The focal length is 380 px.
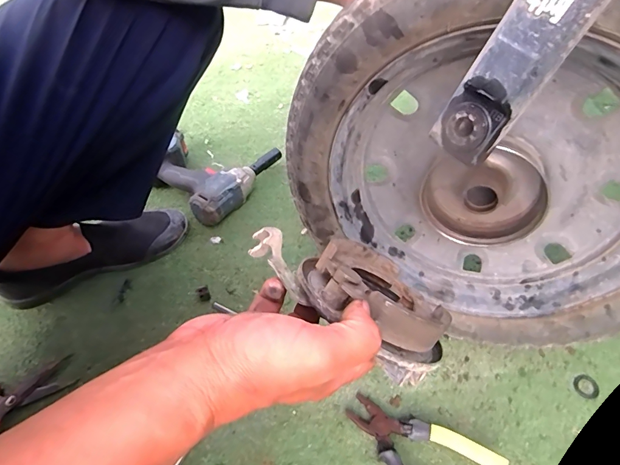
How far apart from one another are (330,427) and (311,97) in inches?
15.04

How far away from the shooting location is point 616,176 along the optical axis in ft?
1.199

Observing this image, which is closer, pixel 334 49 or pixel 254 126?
pixel 334 49

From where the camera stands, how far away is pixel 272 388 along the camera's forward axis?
201 mm

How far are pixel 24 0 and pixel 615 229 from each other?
0.620 meters

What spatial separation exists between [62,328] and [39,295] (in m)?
0.061

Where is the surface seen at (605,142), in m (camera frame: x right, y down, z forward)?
(0.275, -0.084, 0.359)

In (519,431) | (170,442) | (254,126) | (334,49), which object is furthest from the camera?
(254,126)

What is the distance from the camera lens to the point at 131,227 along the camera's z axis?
62.2 cm

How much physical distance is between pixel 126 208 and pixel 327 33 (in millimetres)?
402

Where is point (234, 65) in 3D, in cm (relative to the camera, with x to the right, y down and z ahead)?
(-22.4, -49.6, 114.1)

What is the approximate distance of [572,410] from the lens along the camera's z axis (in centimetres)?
47.5

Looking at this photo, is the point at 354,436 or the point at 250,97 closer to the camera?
the point at 354,436

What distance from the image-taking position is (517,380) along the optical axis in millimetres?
497

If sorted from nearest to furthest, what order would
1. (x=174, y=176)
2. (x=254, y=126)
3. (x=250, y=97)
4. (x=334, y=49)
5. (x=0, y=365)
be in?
(x=334, y=49), (x=0, y=365), (x=174, y=176), (x=254, y=126), (x=250, y=97)

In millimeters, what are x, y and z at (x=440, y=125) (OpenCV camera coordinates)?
(93, -76, 273)

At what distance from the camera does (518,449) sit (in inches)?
17.58

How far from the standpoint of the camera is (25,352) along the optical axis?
1.807ft

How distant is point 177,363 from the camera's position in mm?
196

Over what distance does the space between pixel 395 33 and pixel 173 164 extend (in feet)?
1.676

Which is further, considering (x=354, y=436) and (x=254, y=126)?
(x=254, y=126)

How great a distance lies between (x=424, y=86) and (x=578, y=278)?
0.868 feet

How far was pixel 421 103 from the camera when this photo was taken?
1.329ft
